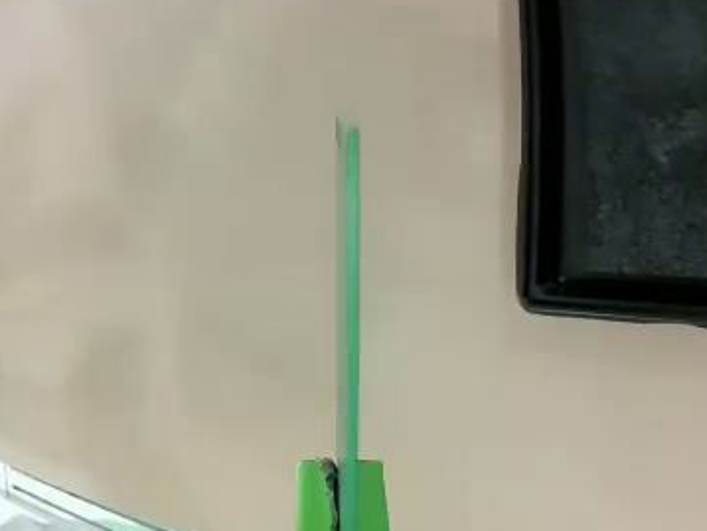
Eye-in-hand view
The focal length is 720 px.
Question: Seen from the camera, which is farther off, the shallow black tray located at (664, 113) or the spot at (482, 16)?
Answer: My answer is the spot at (482, 16).

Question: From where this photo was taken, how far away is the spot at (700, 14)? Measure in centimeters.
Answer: Its depth is about 29.6 cm.

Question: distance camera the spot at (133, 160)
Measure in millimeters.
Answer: Approximately 515 mm.

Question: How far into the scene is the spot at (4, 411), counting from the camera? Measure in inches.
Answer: About 24.9 in.

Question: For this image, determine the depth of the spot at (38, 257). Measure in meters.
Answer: Looks like 0.587 m.

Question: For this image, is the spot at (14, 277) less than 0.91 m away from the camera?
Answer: yes

